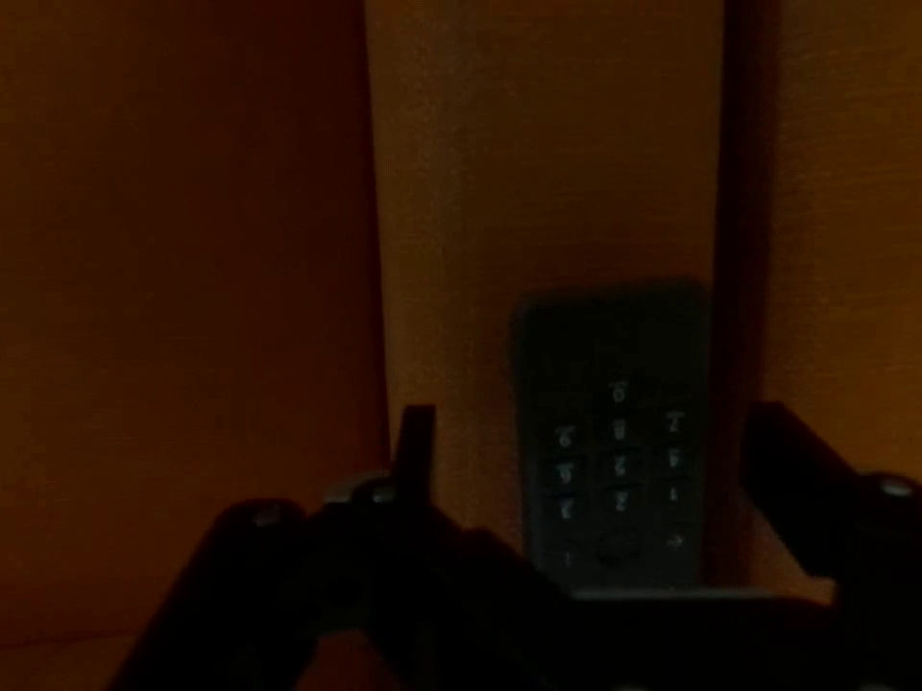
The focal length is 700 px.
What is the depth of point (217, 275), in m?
0.36
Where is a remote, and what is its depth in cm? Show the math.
Pixel: (612, 344)
Opposite edges: (518, 439), (703, 433)
Apparent size = sqrt((703 - 518)^2 + (439 - 433)^2) = 185 px
Real size: about 4.7 cm
Distance = focal length * real size / apparent size = 700 * 4.7 / 185 = 17.8 cm
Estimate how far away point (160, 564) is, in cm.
37.9
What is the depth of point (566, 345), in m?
0.17
